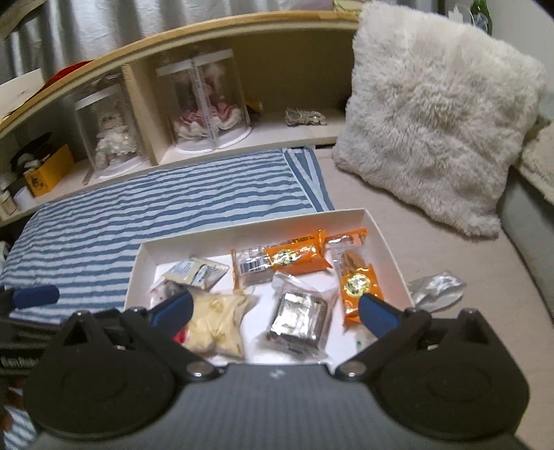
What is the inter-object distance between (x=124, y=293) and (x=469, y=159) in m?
0.556

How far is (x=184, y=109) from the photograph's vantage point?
1.674 feet

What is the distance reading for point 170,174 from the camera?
0.512 metres

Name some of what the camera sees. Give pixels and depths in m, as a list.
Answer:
- pale yellow bag [217, 320]: 0.263 m
- fluffy white pillow [436, 110]: 0.291 m
- silver foil packet [299, 317]: 0.256 m
- white box [249, 225]: 0.340 m
- white sachet [197, 272]: 0.313 m
- silver wrapper [436, 287]: 0.297 m

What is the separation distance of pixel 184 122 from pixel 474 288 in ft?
2.174

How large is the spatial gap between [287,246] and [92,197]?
19.15 inches

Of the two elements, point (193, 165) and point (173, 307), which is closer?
point (173, 307)

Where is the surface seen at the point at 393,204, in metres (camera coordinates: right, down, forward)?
(0.209, -0.056, 0.430)

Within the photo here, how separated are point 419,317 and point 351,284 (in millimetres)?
213

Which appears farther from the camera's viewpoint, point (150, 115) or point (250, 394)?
point (150, 115)

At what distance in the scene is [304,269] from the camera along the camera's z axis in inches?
12.77

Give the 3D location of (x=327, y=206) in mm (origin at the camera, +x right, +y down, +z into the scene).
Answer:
(83, -47, 417)

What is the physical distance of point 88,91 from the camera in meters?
0.415

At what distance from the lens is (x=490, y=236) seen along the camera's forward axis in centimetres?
35.3

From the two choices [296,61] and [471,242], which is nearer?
[471,242]

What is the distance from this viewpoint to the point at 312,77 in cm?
66.4

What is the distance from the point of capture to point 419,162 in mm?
350

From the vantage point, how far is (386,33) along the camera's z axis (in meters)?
0.303
